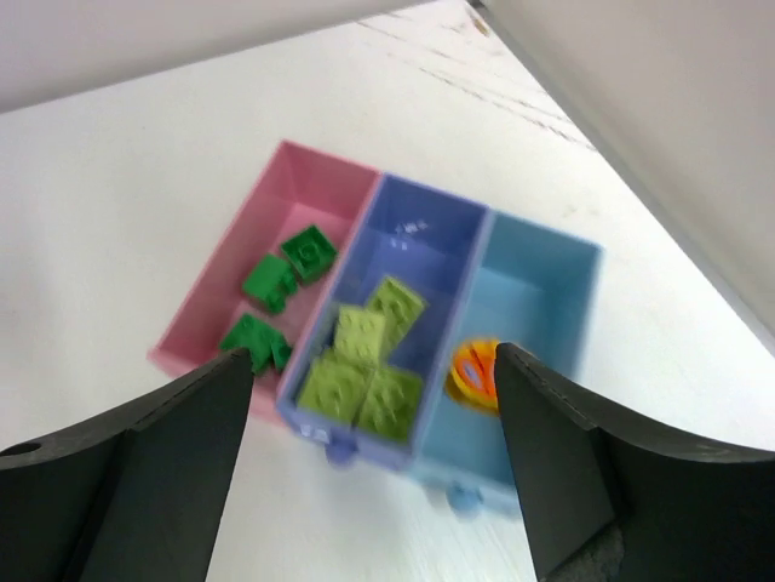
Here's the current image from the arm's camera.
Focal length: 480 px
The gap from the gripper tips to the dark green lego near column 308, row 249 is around 0.21 metres.
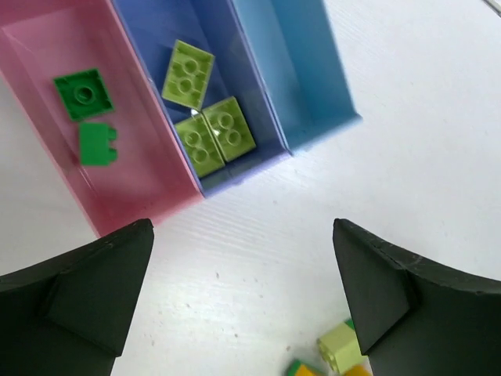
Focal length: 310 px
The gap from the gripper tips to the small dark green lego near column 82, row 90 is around 0.17 metres.
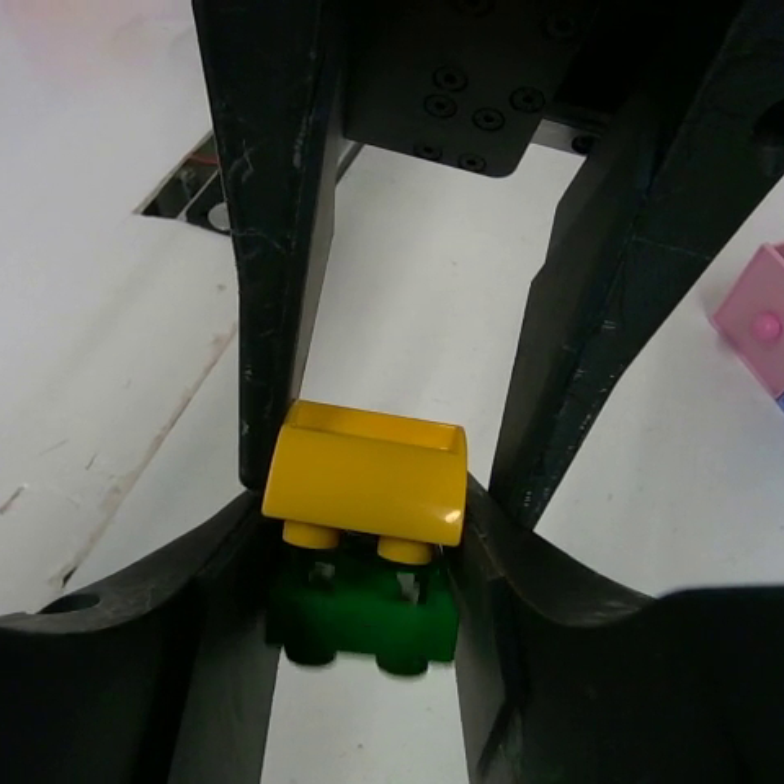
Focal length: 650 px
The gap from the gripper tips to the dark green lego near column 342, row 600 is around 0.04 metres.
